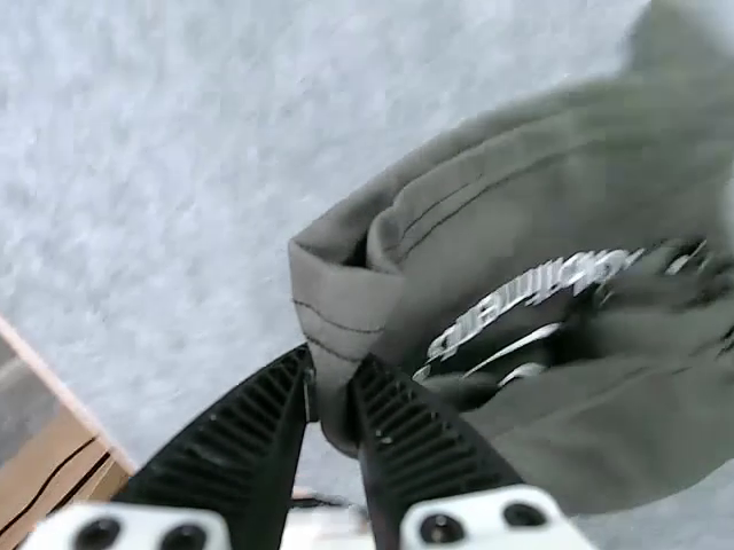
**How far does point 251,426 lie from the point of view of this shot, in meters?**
0.097 m

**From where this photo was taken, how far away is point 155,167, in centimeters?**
23.2 cm

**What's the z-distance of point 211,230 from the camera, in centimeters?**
23.5 cm

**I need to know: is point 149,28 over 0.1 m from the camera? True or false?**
true

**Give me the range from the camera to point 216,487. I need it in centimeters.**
8.3 cm

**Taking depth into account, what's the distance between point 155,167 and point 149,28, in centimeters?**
5.8 cm

